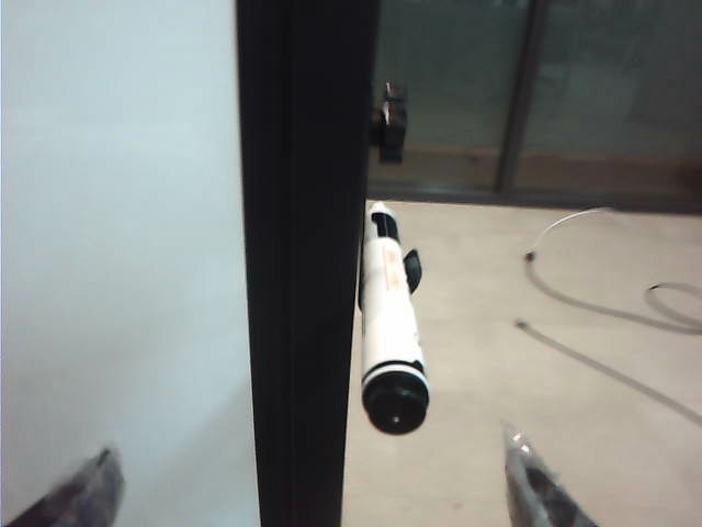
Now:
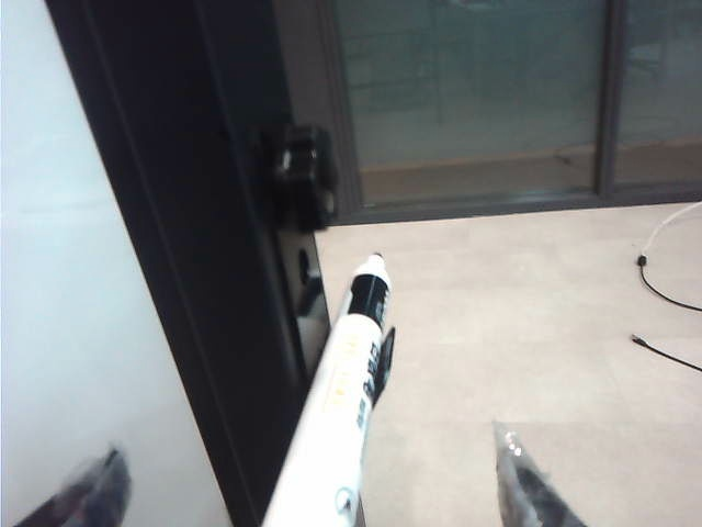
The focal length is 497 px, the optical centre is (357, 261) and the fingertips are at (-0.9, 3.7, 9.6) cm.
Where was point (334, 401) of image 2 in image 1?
[393, 286]
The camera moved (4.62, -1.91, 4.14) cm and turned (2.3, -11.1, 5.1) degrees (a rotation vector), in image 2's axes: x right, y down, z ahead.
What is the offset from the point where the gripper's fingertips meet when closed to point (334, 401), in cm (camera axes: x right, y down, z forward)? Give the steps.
Same point in image 1: (393, 286)
Lens distortion: small
Corrected for the turn = (393, 286) rotated by (-2.3, 11.1, -5.1) degrees = (496, 299)
Parallax in x = 496 − 334 = 162 px
Pixels from centre = 496 − 357 = 139 px
Depth = (focal length × move right − pixels from centre × move ahead) / parallax = (497 × 4.62 − 139 × 4.14) / 162 = (2296.14 − 575.46) / 162 = 1720.68 / 162 = 10.6 cm
Right of the camera = (x − centre x) × depth / focal length = (334 − 357) × 10.6 / 497 = -0.5 cm
Down from the camera = (y − centre y) × depth / focal length = (401 − 261) × 10.6 / 497 = 3.0 cm
From the fingertips = (right, down, depth) − fingertips = (-0.5, 3.0, 10.6) − (-0.9, 3.7, 9.6) = (0.4, -0.7, 1.0) cm
Is that point where the fingertips would close? maybe
